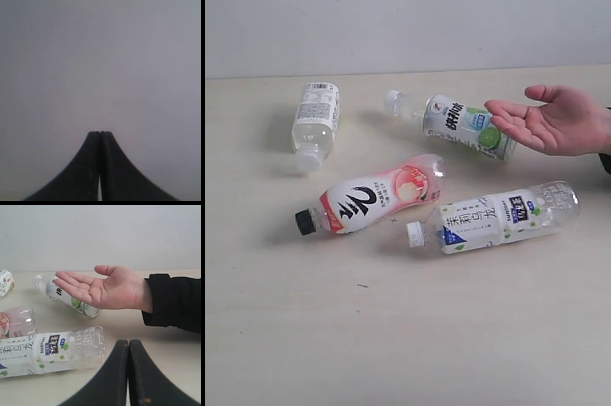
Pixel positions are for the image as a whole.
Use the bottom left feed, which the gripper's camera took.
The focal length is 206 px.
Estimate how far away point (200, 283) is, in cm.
31.5
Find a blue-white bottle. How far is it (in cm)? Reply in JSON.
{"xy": [44, 349], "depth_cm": 31.5}
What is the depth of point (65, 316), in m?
0.486
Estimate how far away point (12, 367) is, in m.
0.313
